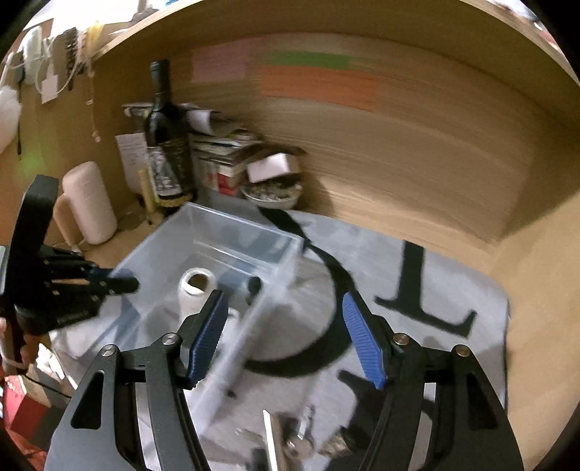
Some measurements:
3D distance between the surface at (160, 382) and the surface at (358, 235) (centimeters) = 35.6
front-most of the surface at (161, 261), the surface at (319, 115) = surface at (161, 261)
distance from camera to the surface at (195, 345) (centimeters) = 7.1
the surface at (160, 382) z distance from camera (centimeters) = 5.1
estimated depth of the surface at (358, 235) (centimeters) = 36.3
camera depth of the surface at (303, 80) (centimeters) = 31.3
the surface at (319, 235) observed depth (centimeters) = 36.1
